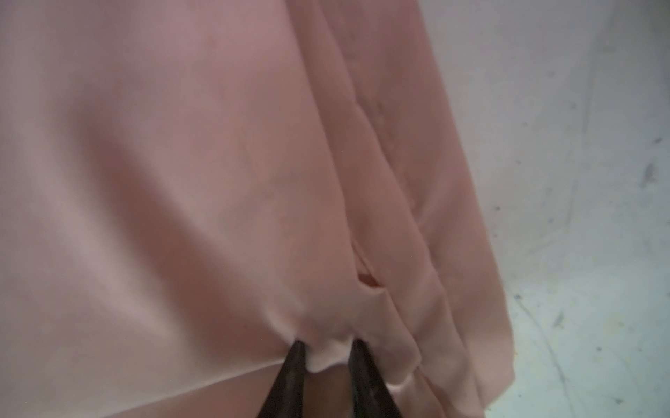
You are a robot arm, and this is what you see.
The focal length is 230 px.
the pink cloth at (238, 202) range from camera (centimeters): 7.4
the pink cloth at (238, 202) in-plane fingertip correction (centimeters; count left and up as positive): 2.7, 5.9
